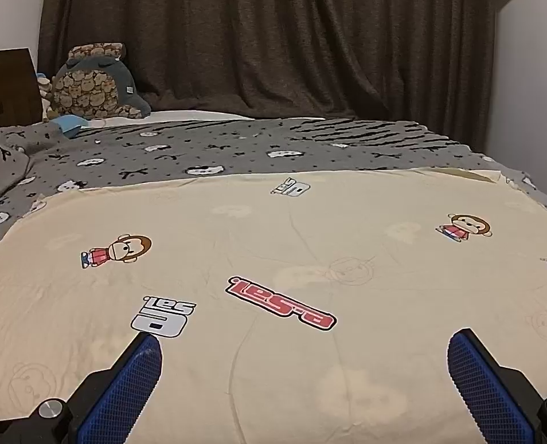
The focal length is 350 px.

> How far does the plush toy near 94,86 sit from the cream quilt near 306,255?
63.1 in
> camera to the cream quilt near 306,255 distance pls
19.7 in
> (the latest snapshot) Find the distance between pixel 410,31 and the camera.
63.5 in
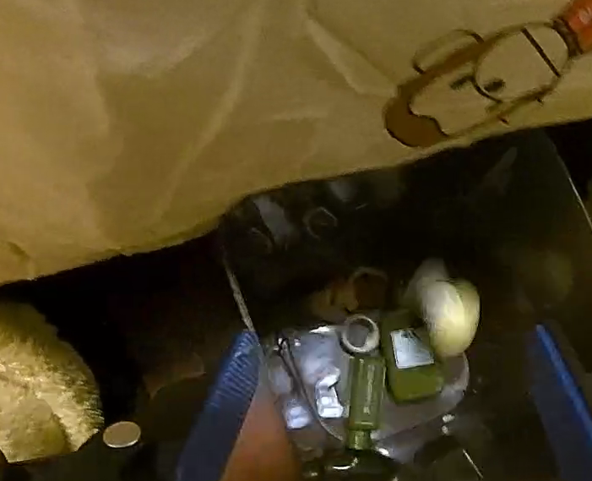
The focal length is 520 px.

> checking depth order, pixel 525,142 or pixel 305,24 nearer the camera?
pixel 305,24
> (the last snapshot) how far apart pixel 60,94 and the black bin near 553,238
10.4 in
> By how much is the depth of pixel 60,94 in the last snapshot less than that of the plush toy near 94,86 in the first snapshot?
56.3 in
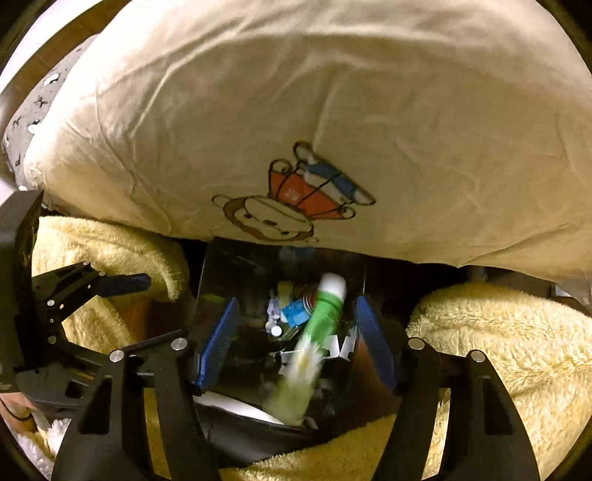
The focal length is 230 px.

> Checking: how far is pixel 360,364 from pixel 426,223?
7.1 in
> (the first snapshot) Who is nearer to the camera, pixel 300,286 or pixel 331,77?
pixel 300,286
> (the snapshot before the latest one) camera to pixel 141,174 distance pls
6.3 in
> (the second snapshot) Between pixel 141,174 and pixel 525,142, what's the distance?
8.8 in
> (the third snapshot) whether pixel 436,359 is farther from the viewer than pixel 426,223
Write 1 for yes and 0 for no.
0
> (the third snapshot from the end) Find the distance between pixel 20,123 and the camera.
51.2 in
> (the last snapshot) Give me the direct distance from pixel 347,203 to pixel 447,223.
2.4 in
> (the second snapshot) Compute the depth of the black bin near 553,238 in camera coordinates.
10.8 in
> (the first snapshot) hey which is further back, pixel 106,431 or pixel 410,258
pixel 410,258
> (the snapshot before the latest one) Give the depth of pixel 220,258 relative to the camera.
11.0 in
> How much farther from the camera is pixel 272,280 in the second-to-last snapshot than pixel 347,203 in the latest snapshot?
5.2 in
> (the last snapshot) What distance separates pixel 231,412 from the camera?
9.0 in
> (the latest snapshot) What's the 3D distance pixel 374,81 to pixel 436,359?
3.7 in
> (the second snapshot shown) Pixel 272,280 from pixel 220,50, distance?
6.0 in
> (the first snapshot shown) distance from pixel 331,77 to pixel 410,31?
21.0 in
